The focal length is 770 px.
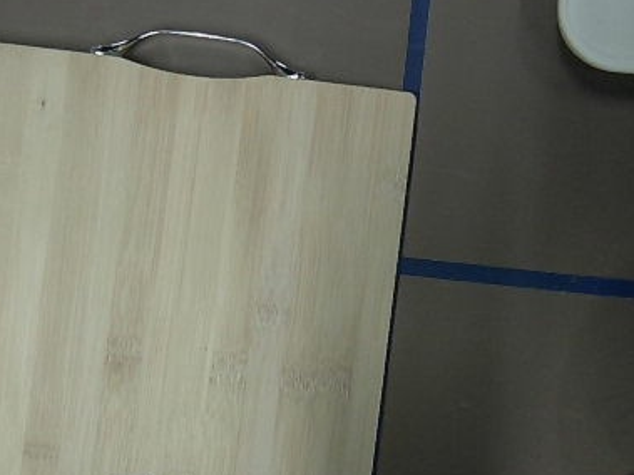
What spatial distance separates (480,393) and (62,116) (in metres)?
0.272

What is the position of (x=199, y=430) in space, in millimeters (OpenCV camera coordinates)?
(-63, 105, 423)

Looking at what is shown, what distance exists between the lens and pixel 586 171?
0.419 metres

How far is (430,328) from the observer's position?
16.79 inches

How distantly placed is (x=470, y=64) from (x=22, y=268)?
266 mm

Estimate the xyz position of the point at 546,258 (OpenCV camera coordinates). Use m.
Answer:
(0.125, 0.011, 0.423)

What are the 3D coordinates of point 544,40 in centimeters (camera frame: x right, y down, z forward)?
(12.3, -10.7, 41.5)

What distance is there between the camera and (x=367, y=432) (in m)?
0.425

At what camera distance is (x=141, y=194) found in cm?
41.5

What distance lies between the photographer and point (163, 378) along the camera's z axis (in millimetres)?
421

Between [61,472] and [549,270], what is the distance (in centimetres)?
28.7

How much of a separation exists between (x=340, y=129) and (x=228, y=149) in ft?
0.201

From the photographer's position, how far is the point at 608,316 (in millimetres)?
425

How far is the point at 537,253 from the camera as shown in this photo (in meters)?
0.423

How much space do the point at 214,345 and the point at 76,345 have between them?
0.075 m

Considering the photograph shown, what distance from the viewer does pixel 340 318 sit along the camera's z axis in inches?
16.55

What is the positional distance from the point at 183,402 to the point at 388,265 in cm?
13.4

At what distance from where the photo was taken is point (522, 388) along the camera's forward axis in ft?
1.404
